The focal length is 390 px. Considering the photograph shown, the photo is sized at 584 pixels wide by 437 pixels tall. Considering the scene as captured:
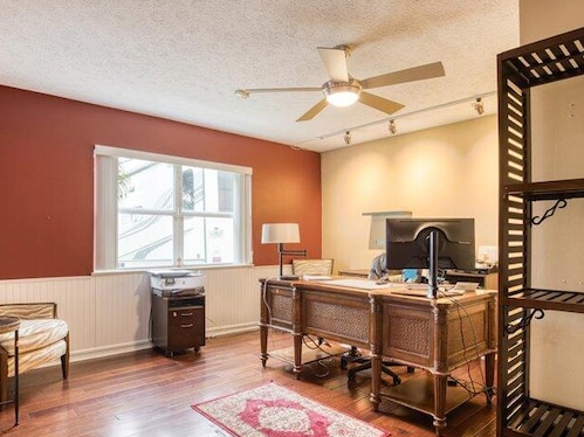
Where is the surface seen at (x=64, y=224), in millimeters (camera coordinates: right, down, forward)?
(-2314, 71, 3988)

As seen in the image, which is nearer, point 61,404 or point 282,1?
point 282,1

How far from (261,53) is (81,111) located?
226 centimetres

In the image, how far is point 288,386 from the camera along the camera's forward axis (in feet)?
10.8

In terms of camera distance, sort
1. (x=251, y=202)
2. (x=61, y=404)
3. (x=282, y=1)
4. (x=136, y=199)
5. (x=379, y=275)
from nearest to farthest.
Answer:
(x=282, y=1), (x=61, y=404), (x=379, y=275), (x=136, y=199), (x=251, y=202)

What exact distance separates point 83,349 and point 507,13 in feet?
15.2

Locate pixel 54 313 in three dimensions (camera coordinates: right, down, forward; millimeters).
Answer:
(-2205, 889, 3586)

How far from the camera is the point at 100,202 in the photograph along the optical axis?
4.23 meters

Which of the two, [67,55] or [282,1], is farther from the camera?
[67,55]

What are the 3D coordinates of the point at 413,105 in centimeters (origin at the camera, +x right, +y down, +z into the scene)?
(130, -120, 429)

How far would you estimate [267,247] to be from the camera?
5.68 meters

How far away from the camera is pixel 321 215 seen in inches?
255

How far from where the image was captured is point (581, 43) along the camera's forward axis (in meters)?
1.78

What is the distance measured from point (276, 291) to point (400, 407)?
1.49 metres

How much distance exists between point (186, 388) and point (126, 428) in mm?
738

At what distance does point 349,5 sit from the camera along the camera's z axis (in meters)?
2.44

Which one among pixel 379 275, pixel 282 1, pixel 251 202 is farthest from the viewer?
pixel 251 202

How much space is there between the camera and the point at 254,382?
11.1 feet

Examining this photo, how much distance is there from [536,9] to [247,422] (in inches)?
120

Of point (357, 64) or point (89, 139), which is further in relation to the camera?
point (89, 139)

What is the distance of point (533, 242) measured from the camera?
2.07 meters

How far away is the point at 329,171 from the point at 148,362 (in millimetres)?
3920

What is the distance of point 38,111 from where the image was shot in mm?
3892
